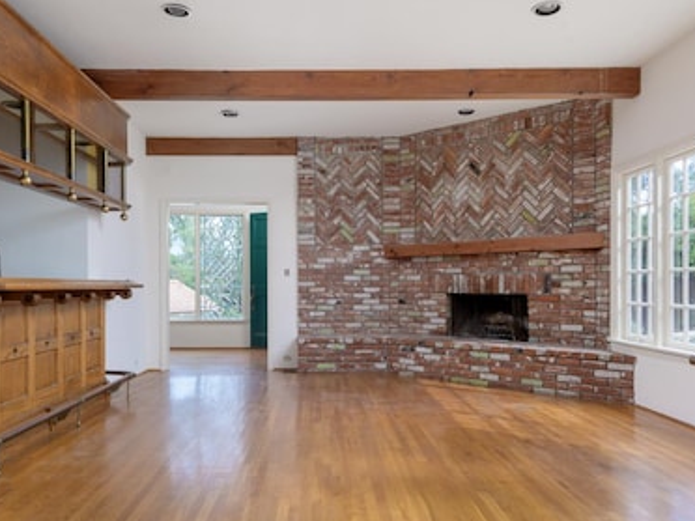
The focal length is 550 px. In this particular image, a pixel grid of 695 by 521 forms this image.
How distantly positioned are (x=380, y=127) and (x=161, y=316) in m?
3.43

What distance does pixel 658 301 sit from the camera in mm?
4501

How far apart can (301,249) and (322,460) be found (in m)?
3.87

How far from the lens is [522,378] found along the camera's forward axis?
17.4ft

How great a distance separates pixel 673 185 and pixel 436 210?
2.58 m

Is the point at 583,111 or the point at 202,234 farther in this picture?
the point at 202,234

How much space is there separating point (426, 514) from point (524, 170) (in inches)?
165

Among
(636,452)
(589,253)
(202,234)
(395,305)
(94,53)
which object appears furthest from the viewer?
(202,234)

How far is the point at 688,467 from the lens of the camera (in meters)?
3.12

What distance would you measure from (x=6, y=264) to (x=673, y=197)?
5.32 m

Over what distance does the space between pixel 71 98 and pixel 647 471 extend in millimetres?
4366

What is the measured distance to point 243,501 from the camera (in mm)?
2509

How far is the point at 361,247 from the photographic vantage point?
6.77 meters

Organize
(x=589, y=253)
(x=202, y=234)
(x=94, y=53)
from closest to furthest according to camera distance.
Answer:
(x=94, y=53) → (x=589, y=253) → (x=202, y=234)

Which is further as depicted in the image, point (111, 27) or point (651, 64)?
point (651, 64)

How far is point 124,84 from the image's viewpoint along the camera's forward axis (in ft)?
15.1

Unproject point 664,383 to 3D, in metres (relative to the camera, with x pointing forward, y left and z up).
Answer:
(4.35, -2.42, -0.96)

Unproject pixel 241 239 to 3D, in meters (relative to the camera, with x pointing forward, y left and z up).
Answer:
(8.97, 1.73, 0.32)

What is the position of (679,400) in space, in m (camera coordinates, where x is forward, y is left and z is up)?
(4.17, -2.43, -1.04)

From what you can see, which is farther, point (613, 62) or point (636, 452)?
point (613, 62)

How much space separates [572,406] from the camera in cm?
466

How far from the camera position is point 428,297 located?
654 centimetres

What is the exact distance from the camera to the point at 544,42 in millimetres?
4257
